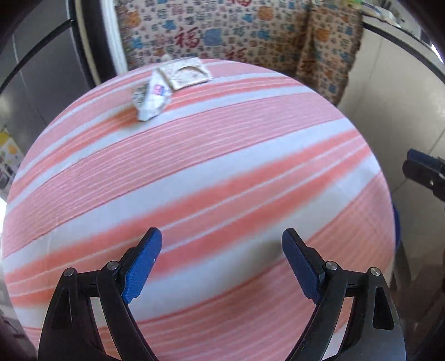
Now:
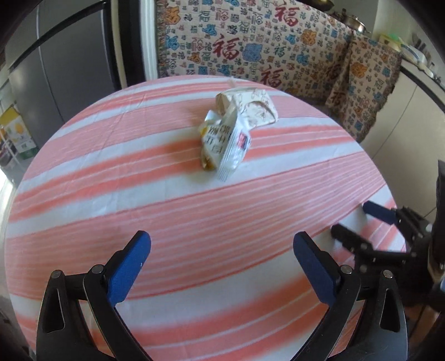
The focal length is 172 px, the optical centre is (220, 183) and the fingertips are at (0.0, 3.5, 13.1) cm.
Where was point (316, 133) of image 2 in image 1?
[254, 83]
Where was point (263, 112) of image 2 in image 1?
[195, 74]
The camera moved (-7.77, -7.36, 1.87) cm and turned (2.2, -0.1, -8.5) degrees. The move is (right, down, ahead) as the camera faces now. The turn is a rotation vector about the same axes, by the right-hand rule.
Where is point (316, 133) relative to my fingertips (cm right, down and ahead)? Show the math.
Same point in image 1: (254, 83)
Lens distortion: too large to triangulate
Depth by eye ≈ 25.4 cm
Right of the camera ≈ 16.4 cm
Down from the camera ≈ -8.6 cm
From the fingertips = (right, down, depth) − fingertips = (16.4, -8.6, 25.4) − (0.0, 3.5, 13.1) = (16.4, -12.1, 12.3) cm
Would closing now pinch that exact spot? no
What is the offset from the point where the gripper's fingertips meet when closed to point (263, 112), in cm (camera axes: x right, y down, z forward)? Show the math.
Same point in image 1: (195, 74)
Lens distortion: too large to triangulate
Depth by eye ≈ 23.0 cm
Right of the camera ≈ 6.2 cm
Down from the camera ≈ -10.4 cm
From the fingertips = (right, down, depth) − fingertips = (6.2, -10.4, 23.0) − (0.0, 3.5, 13.1) = (6.2, -13.9, 9.9) cm
Would closing now pinch that exact spot? no
